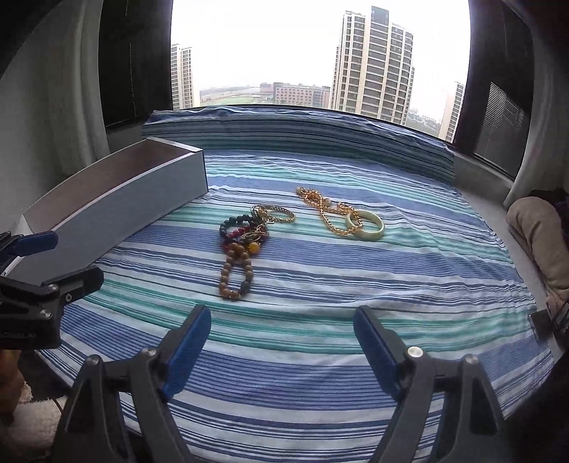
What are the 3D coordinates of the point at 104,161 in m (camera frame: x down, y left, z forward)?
(-0.240, 0.502, 0.433)

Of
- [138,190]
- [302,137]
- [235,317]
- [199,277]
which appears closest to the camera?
[235,317]

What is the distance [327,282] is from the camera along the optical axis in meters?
0.30

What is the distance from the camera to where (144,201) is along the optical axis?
0.34m

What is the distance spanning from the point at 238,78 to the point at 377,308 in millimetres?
896

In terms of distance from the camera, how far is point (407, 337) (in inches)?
9.12

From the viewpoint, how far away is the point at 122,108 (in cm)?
69.3

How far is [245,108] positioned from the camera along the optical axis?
26.05 inches

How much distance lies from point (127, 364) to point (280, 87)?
90.6 centimetres

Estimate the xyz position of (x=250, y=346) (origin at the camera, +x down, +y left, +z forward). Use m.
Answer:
(0.113, 0.034, 0.226)

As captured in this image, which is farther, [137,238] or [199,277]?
[137,238]

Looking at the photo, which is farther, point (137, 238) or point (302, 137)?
point (302, 137)

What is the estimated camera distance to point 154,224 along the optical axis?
0.38 meters

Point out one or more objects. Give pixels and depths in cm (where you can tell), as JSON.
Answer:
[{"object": "gold chain", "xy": [323, 210]}, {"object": "pale green bangle", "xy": [366, 224]}, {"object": "wooden bead bracelet", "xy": [236, 274]}, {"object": "beige cushion", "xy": [536, 232]}, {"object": "long white box", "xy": [117, 199], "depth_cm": 29.1}, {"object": "gold link bracelet", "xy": [280, 213]}]

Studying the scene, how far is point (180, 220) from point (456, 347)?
51.1cm

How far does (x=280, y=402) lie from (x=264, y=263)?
0.635 ft

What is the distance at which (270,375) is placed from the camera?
7.95 inches

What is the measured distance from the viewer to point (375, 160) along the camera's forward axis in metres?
0.65
